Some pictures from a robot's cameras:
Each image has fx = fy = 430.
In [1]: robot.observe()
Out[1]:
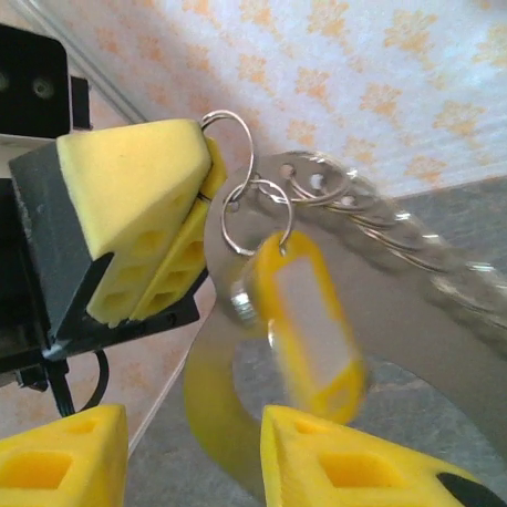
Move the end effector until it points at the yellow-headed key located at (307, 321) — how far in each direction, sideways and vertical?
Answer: right 2.6 centimeters, up 1.6 centimeters
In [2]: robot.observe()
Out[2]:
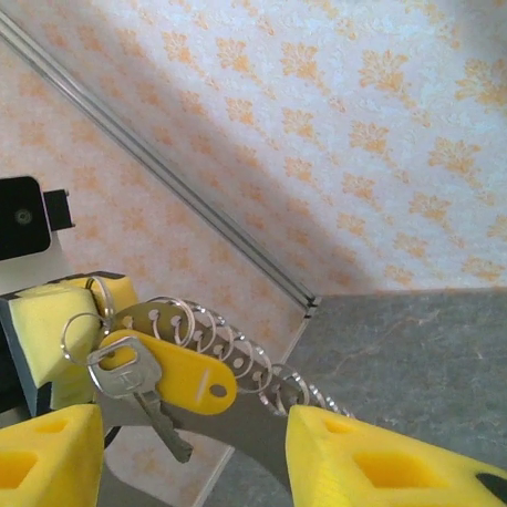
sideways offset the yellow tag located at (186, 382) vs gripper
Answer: left 0.3 centimeters
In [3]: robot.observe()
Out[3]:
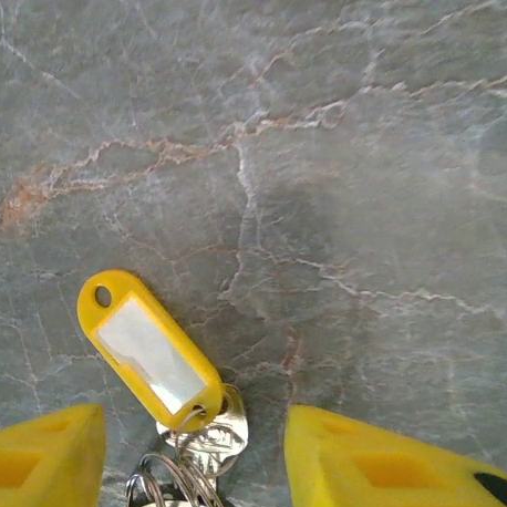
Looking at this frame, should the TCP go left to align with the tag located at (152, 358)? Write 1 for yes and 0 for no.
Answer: 1
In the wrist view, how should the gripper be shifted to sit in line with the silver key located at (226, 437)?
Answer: right 0.8 centimeters, down 1.9 centimeters
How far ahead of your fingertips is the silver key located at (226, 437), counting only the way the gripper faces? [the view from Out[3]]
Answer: roughly 1.4 centimeters
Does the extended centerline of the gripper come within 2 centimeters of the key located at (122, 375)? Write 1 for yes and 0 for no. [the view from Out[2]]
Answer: 0
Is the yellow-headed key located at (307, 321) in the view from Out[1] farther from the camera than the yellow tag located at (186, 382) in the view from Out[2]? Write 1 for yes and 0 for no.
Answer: 0
